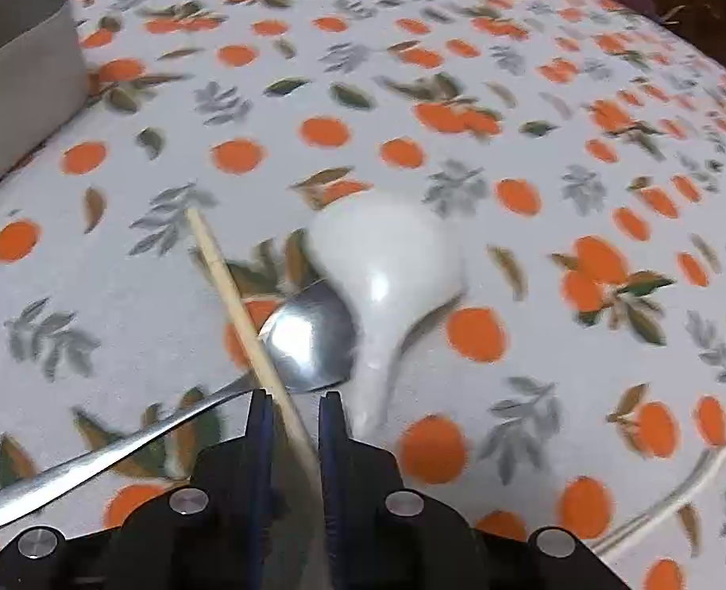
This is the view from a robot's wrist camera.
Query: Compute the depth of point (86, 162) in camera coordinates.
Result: 174 mm from the camera.
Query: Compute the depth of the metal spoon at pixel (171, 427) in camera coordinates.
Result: 125 mm from the camera.
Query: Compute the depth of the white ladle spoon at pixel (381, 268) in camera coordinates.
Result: 143 mm from the camera.
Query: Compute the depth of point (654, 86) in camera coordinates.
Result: 307 mm from the camera.
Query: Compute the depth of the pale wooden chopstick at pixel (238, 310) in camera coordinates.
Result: 146 mm from the camera.
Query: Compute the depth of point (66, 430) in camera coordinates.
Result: 117 mm from the camera.
